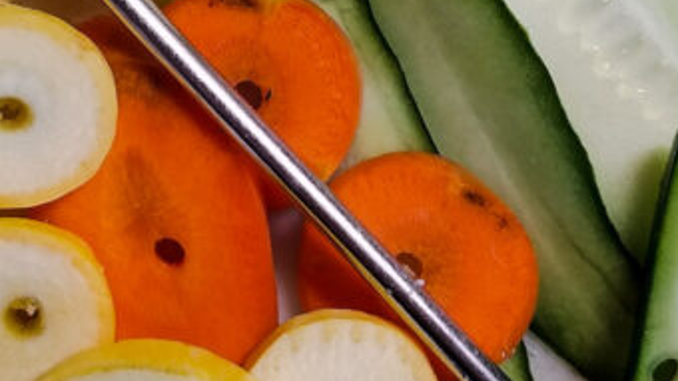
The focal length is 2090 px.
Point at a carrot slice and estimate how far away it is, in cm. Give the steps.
Position in the image: (174, 214)
Edges: (98, 18), (226, 358)
Apparent size = sqrt((226 - 98)^2 + (358 - 18)^2) = 363 px
True size ≈ 5.2 cm
Depth = focal length * true size / apparent size = 2090 * 5.2 / 363 = 29.9 cm
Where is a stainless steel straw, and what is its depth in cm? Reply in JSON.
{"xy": [170, 54], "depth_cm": 29.4}
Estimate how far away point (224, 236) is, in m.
0.298
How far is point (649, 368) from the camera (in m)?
0.298
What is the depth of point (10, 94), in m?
0.290
